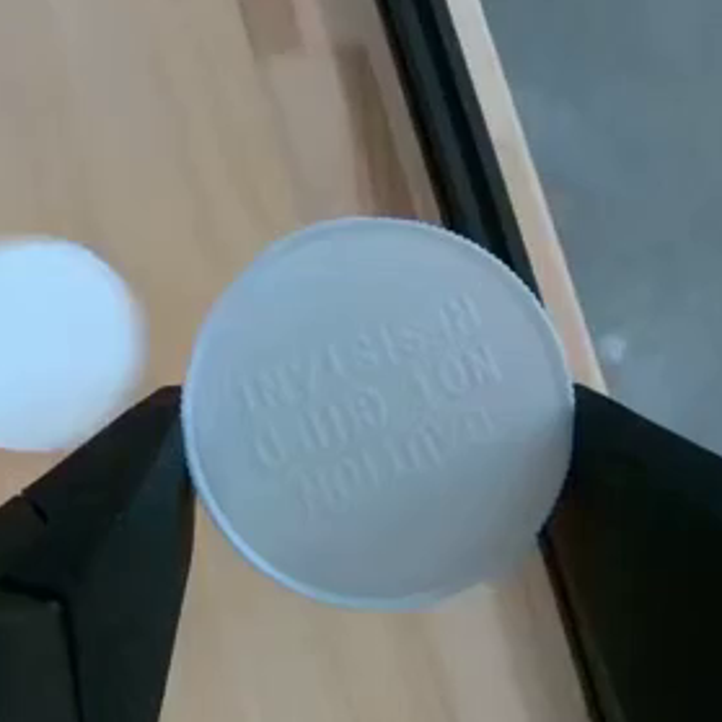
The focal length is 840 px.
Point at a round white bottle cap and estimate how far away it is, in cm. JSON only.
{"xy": [376, 384], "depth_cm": 9.1}
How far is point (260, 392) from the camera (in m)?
0.092
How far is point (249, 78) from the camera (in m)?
0.266
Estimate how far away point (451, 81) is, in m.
0.305
